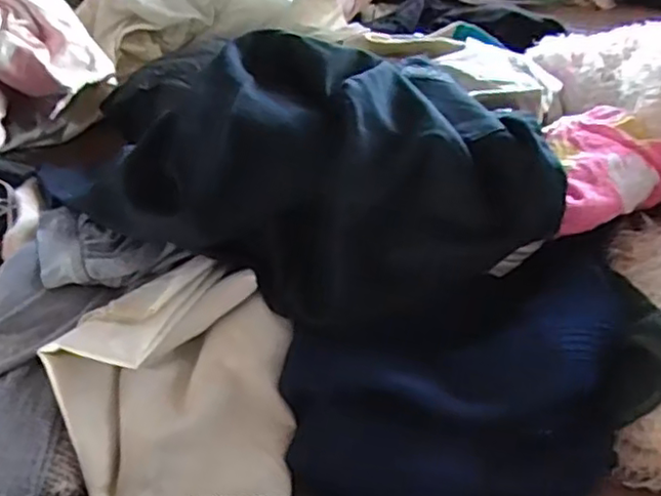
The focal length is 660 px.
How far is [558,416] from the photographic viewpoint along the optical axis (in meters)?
0.461

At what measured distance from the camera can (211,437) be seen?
1.545 feet

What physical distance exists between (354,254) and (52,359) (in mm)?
233

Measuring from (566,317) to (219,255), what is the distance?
26.4 cm

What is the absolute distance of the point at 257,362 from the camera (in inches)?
19.88

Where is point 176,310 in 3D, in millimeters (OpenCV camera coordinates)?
(-114, 46, 485)

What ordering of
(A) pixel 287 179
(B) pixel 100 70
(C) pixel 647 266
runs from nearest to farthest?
(A) pixel 287 179 → (C) pixel 647 266 → (B) pixel 100 70

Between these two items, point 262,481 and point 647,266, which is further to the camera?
point 647,266

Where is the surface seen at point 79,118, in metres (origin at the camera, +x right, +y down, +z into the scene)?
(-0.385, -0.199, 0.999)

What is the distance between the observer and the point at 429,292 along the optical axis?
509 mm

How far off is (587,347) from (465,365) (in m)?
0.084

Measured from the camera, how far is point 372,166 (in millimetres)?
515

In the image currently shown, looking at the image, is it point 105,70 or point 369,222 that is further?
point 105,70

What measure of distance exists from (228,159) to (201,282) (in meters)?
0.098

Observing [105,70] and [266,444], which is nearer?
[266,444]

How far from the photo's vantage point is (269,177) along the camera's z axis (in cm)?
50.8

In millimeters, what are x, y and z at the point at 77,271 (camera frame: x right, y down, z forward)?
(-203, 19, 522)

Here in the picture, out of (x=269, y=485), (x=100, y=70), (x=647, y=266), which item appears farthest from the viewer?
(x=100, y=70)

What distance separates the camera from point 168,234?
506mm

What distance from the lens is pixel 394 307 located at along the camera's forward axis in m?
0.511

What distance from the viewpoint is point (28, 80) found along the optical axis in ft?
2.392

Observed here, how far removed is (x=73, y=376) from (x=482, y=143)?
0.353 metres

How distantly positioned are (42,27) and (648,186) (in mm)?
804
